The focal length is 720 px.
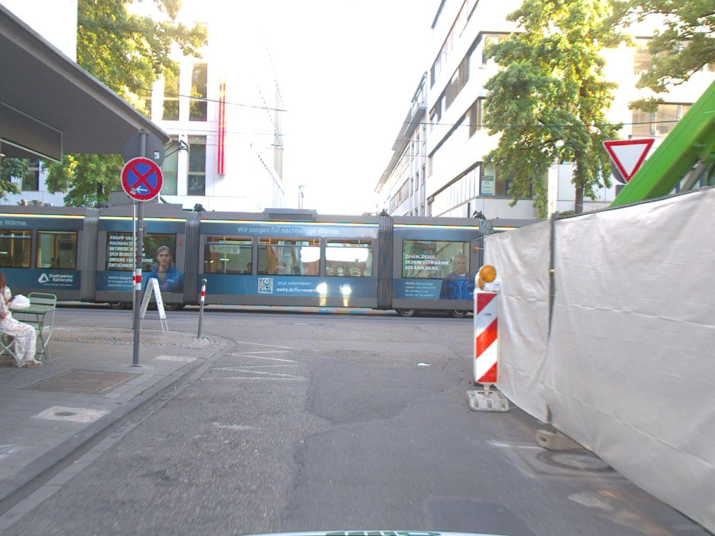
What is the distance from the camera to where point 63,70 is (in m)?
8.52

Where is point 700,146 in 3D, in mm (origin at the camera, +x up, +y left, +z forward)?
(1282, -3780, 8021)

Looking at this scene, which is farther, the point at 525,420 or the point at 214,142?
the point at 214,142

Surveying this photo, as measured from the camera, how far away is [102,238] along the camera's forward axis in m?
24.3

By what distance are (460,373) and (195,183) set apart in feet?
87.0

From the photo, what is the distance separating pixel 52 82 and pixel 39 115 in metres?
2.14

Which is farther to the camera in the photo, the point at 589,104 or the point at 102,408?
the point at 589,104

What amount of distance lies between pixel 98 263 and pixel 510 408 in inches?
760

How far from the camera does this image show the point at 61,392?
26.8 feet

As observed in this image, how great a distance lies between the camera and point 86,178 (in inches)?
1146

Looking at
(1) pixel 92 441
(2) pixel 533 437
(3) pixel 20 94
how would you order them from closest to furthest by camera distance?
(1) pixel 92 441 → (2) pixel 533 437 → (3) pixel 20 94

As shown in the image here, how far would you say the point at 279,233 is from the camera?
24.5 metres

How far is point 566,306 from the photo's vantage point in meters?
6.06

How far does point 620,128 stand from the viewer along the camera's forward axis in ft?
101

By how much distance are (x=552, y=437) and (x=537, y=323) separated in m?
1.15

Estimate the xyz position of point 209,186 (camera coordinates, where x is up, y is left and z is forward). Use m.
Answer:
(3.79, 7.21, 34.93)

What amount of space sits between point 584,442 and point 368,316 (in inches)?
777

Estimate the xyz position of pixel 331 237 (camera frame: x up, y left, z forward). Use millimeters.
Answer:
(986, 876, 24479)

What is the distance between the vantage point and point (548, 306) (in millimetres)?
6734

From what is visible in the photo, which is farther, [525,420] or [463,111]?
[463,111]

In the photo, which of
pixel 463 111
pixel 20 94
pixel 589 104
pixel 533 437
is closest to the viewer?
pixel 533 437

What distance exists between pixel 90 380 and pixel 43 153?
4.16 metres

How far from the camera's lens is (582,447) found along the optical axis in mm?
6398
